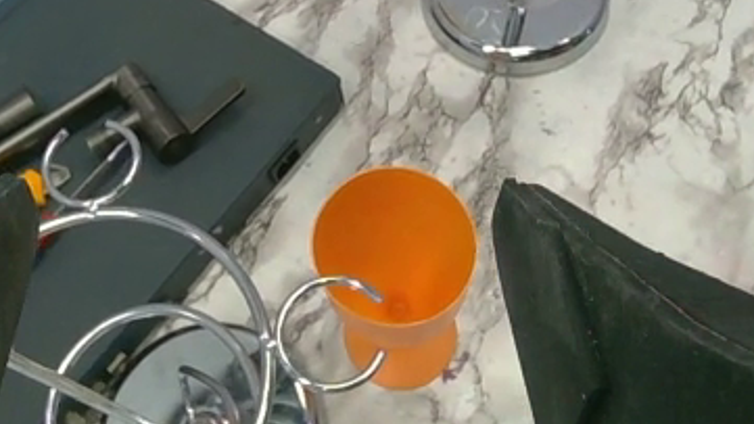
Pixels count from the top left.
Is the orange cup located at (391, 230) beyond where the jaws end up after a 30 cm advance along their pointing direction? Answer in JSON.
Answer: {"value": false}
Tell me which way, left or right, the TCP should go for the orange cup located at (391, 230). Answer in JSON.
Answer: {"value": "right"}
